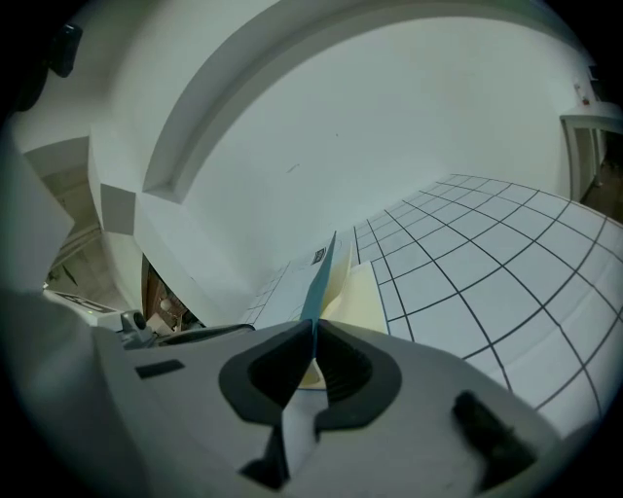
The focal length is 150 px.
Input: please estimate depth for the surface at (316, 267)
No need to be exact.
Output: 42 cm.
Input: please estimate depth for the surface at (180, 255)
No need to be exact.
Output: 53 cm.
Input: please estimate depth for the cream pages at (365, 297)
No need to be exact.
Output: 21 cm.
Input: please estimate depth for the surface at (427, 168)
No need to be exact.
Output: 37 cm.
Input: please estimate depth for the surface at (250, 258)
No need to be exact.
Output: 67 cm.
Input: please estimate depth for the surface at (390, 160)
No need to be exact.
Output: 39 cm.
